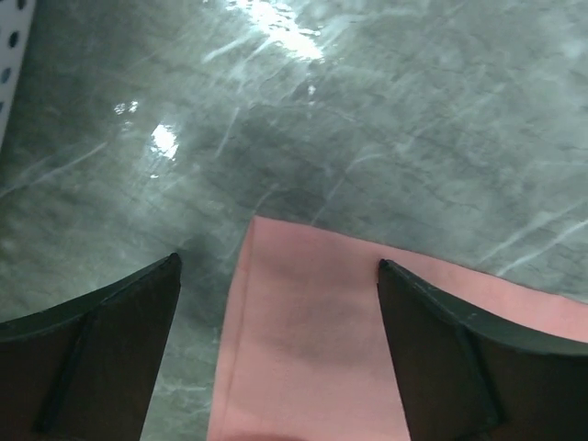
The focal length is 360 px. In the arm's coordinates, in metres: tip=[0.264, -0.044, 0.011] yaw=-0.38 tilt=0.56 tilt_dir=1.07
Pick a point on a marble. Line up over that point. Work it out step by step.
Marble: pixel (419, 126)
Where the gripper would land: (278, 261)
Error right in the image ≈ 0.054 m
Error up in the image ≈ 0.056 m
Image right, in the arm's axes = (cos(yaw), sin(yaw)) = (cos(-0.38), sin(-0.38)) = (0.929, -0.371)
Image up, in the arm's axes = (-sin(yaw), cos(yaw)) = (0.371, 0.929)
Move = error right × image right + error up × image up = 0.054 × (0.929, -0.371) + 0.056 × (0.371, 0.929) = (0.071, 0.032) m
New position = tip + move = (0.264, -0.044) + (0.071, 0.032) = (0.335, -0.012) m
Distance to move = √(0.071² + 0.032²) = 0.078 m
Lined up before the move (within 0.02 m)? 0.078 ≥ 0.02, so no
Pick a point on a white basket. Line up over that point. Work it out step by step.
White basket: pixel (15, 50)
Where the gripper would land: (278, 261)
Error right in the image ≈ -0.083 m
Error up in the image ≈ 0.079 m
Image right, in the arm's axes = (cos(yaw), sin(yaw)) = (cos(-0.38), sin(-0.38)) = (0.929, -0.371)
Image up, in the arm's axes = (-sin(yaw), cos(yaw)) = (0.371, 0.929)
Move = error right × image right + error up × image up = -0.083 × (0.929, -0.371) + 0.079 × (0.371, 0.929) = (-0.048, 0.104) m
New position = tip + move = (0.264, -0.044) + (-0.048, 0.104) = (0.216, 0.060) m
Distance to move = √((-0.048)² + 0.104²) = 0.115 m
Lined up before the move (within 0.02 m)? 0.115 ≥ 0.02, so no
